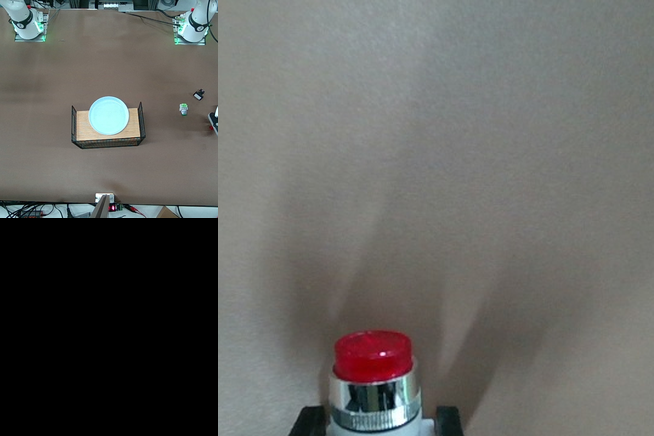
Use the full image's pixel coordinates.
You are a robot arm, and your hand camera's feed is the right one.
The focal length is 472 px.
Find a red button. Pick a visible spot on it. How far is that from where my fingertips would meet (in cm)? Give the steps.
Where the fingertips would meet: at (380, 433), depth ~ 16.4 cm
Red button: at (373, 378), depth ~ 13.1 cm
Forward = object depth - fingertip depth = 13.1 - 16.4 = -3.3 cm
Right of the fingertips ~ 0.0 cm
Down from the fingertips ~ -2.8 cm
Total distance = sqrt(forward**2 + right**2 + down**2) = sqrt((-3.3)**2 + 0.0**2 + (-2.8)**2) = 4.3 cm
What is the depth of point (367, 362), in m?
0.132
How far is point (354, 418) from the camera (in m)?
0.133
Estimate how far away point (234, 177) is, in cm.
15.0
